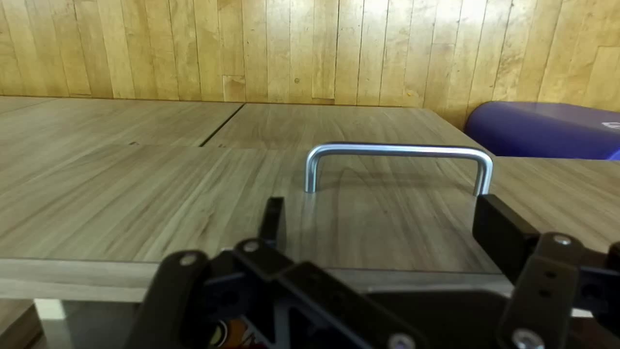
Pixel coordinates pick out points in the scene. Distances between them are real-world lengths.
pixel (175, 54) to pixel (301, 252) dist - 817 mm
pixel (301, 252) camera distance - 180 mm
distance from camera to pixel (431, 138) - 588 mm
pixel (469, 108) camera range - 881 mm
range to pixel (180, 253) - 109 mm
